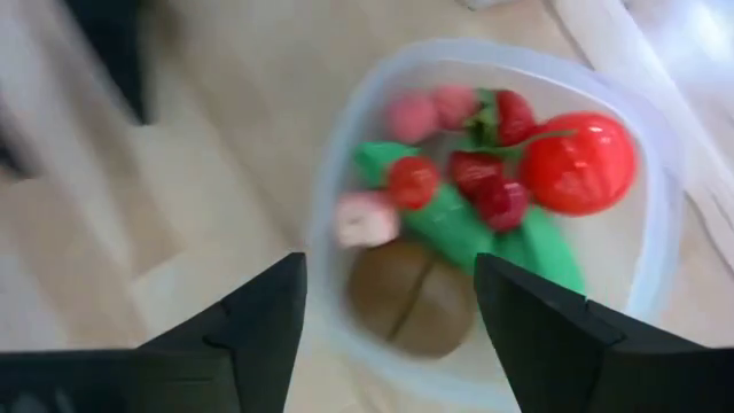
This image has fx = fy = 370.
- For the fingers to point straight at the red ball, how much horizontal and vertical travel is needed? Answer in cm. Round it. Format: JSON Use signs: + is right and down.
- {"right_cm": 8, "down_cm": -2}
- Give the along-axis distance from the fingertip plane to the red ball. Answer in cm. Round it. Format: JSON
- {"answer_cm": 6}
